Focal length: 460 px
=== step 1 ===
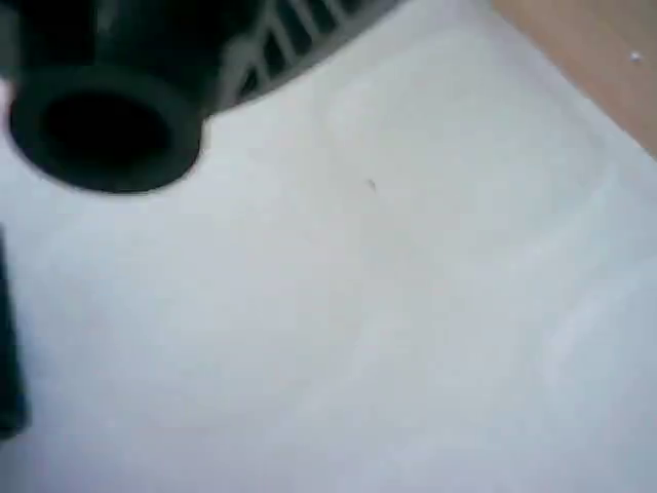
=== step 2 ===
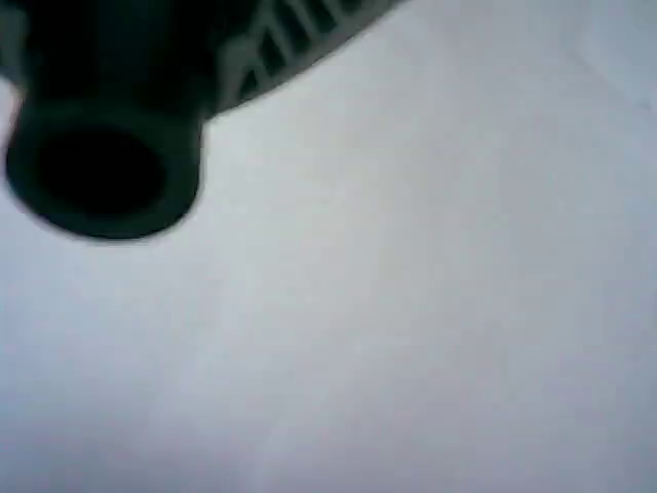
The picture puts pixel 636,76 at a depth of 16.7cm.
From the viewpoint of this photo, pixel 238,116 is 17.4cm away.
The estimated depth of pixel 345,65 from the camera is 16.7cm.
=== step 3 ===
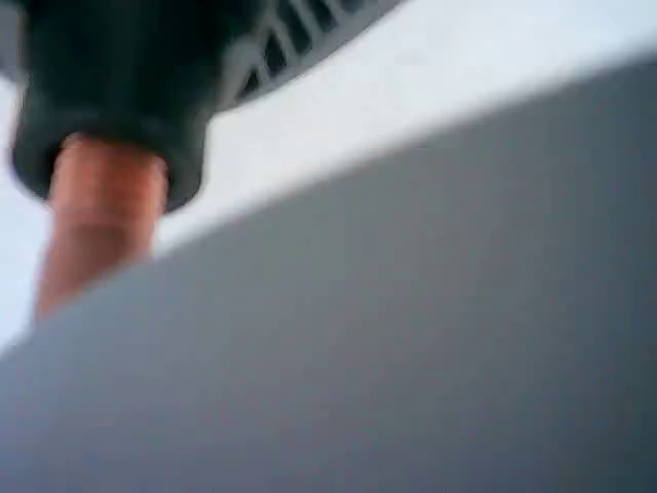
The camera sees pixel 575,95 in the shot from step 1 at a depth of 18.3cm.
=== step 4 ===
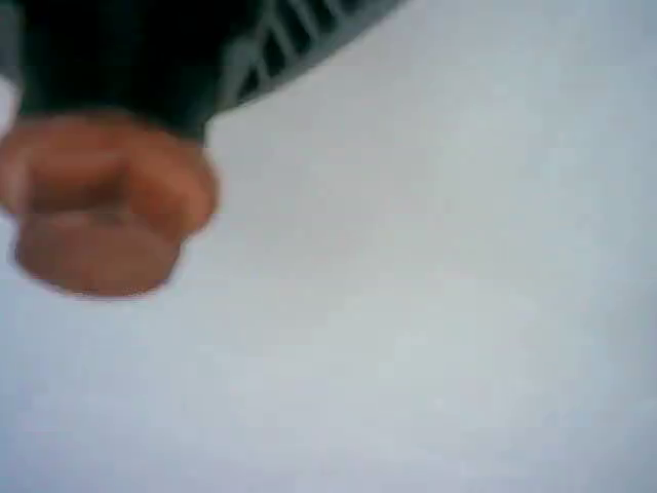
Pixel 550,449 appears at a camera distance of 18.1cm.
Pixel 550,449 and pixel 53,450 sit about 19.7cm from each other.
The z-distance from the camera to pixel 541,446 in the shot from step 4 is 18.2cm.
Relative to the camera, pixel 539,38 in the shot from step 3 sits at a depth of 39.4cm.
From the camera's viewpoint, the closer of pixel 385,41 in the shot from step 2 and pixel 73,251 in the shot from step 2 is pixel 385,41 in the shot from step 2.
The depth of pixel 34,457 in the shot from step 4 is 18.4cm.
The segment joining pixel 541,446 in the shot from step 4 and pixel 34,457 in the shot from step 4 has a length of 20.1cm.
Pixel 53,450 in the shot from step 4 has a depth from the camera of 18.6cm.
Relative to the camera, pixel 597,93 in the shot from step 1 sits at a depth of 18.2cm.
